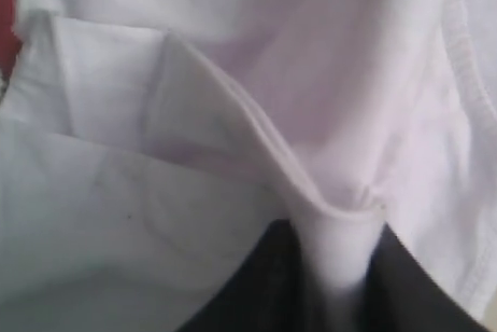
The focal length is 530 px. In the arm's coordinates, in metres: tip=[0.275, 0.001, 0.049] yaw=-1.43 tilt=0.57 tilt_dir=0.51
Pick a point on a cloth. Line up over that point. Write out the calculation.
Cloth: pixel (298, 51)
Where the gripper would land: (333, 261)
Offset right in the picture ≈ -0.024 m
Offset up in the picture ≈ 0.066 m
Picture right, in the arm's axes = (cos(yaw), sin(yaw)) = (cos(-1.43), sin(-1.43)) = (0.140, -0.990)
Picture up, in the arm's axes = (-sin(yaw), cos(yaw)) = (0.990, 0.140)
Move = offset right × picture right + offset up × picture up = -0.024 × (0.140, -0.990) + 0.066 × (0.990, 0.140) = (0.062, 0.033) m
Target = tip + move = (0.275, 0.001) + (0.062, 0.033) = (0.337, 0.034) m
Length of the move = √(0.062² + 0.033²) = 0.070 m
Lined up to begin with (within 0.02 m)? 0.070 ≥ 0.02, so no
